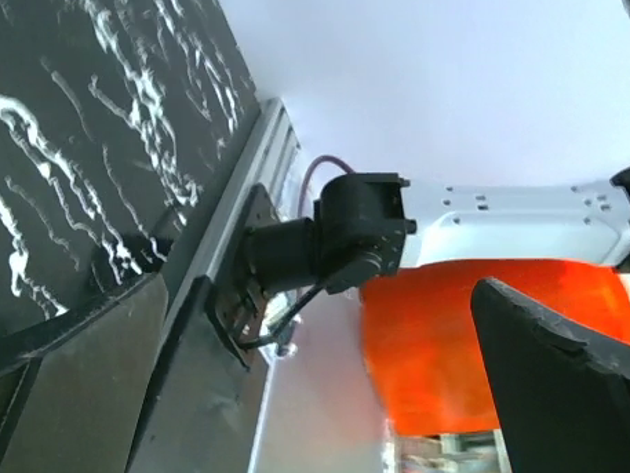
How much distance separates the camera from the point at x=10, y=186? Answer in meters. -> About 0.262 m.
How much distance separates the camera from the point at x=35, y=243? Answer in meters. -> About 0.270 m.
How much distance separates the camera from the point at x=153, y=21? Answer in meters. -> About 0.443 m.
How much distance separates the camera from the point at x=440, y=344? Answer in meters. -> About 0.811 m.
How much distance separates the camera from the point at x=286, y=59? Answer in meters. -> About 0.702 m.
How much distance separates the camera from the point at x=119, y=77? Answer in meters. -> About 0.375 m.
